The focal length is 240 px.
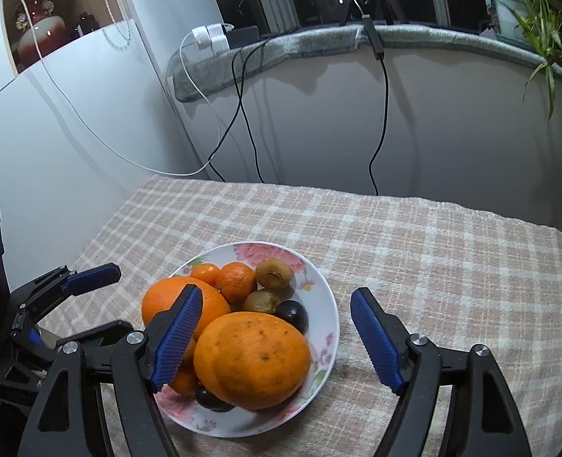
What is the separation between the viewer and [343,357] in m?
0.164

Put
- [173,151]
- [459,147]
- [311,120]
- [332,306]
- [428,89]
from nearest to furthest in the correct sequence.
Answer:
[332,306]
[428,89]
[459,147]
[311,120]
[173,151]

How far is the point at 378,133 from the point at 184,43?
52.7 cm

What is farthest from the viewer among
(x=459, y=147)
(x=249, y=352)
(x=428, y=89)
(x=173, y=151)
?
(x=173, y=151)

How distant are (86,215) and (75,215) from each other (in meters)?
0.029

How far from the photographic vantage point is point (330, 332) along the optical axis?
0.513ft

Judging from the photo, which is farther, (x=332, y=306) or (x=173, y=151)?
(x=173, y=151)

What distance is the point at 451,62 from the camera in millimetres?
211

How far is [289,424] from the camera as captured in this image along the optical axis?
0.446 ft

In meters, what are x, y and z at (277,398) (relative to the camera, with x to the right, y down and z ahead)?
(-0.001, 0.095, 0.112)

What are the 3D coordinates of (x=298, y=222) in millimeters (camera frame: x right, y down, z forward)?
(20, -7, 282)

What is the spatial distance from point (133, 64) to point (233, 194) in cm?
41.9

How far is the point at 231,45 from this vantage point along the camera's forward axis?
1.182 ft

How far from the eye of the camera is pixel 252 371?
0.365 feet

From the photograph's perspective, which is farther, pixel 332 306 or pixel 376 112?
pixel 376 112

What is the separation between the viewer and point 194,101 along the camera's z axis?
479 millimetres

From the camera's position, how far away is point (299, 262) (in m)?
0.205

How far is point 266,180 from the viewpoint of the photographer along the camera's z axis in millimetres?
576

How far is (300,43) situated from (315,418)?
44.6 cm

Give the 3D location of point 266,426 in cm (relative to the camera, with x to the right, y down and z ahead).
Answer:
(-0.8, 12.5, 11.5)

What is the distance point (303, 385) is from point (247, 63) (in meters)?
0.460

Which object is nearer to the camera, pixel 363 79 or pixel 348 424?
pixel 348 424

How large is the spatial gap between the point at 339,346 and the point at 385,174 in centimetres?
34.2
